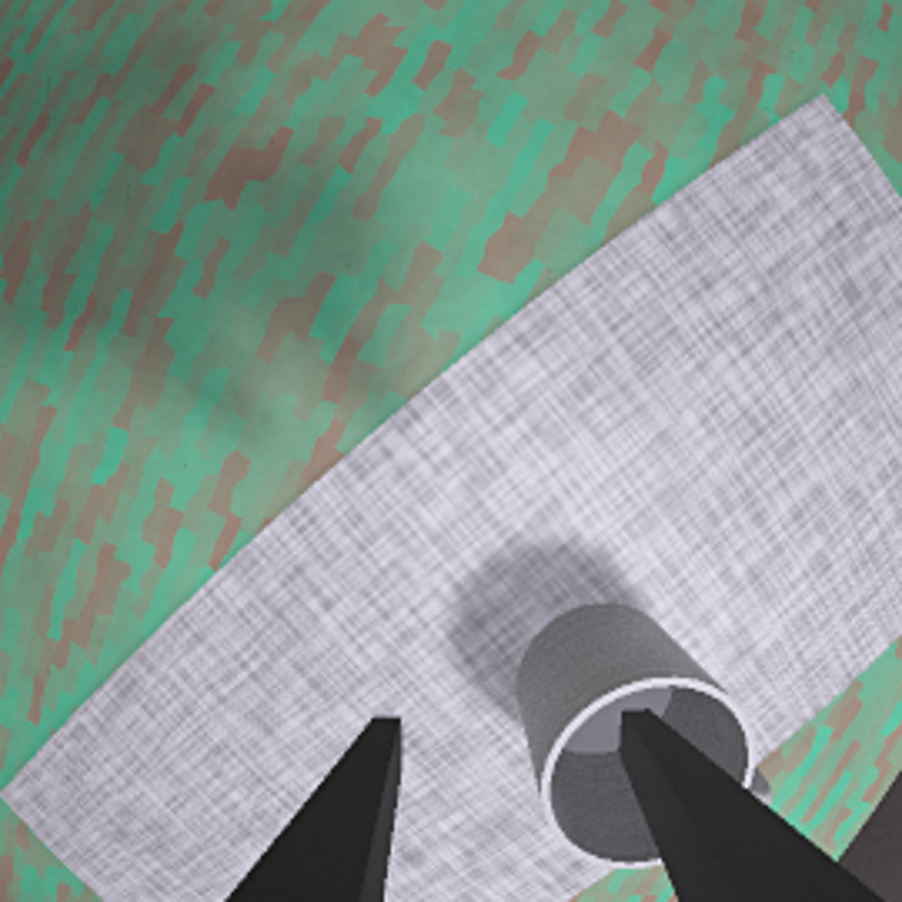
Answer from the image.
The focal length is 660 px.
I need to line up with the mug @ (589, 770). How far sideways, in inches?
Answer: I'd say 2 in to the right.
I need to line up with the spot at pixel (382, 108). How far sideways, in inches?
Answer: I'd say 2 in to the left.
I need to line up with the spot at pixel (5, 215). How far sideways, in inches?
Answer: I'd say 10 in to the left.
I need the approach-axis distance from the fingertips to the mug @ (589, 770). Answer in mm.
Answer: 146 mm more.
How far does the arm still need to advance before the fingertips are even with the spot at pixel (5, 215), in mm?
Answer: 164 mm along the approach axis.
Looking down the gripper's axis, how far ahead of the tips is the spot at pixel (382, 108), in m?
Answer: Roughly 0.17 m.
